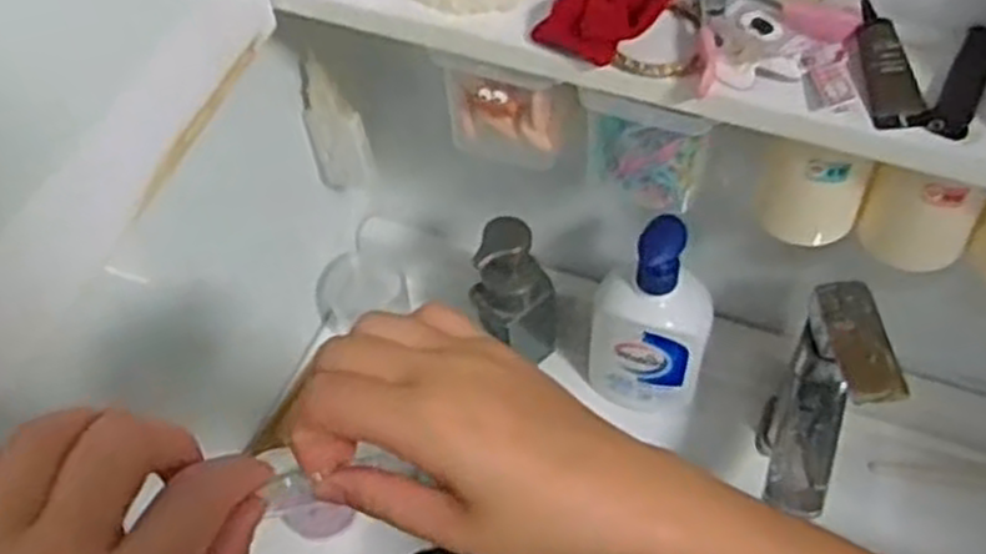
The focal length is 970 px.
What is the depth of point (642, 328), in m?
0.695
